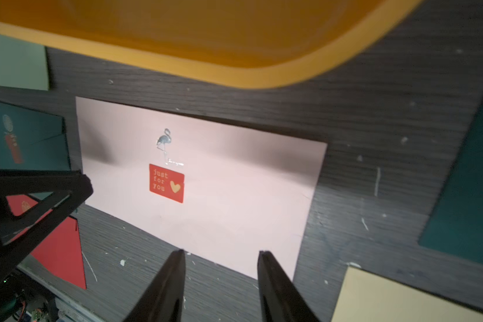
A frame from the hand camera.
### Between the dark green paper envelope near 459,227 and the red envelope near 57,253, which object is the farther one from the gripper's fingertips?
The red envelope

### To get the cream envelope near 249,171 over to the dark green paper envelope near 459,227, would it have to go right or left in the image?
Right

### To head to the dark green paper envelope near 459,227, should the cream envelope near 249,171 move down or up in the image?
Down

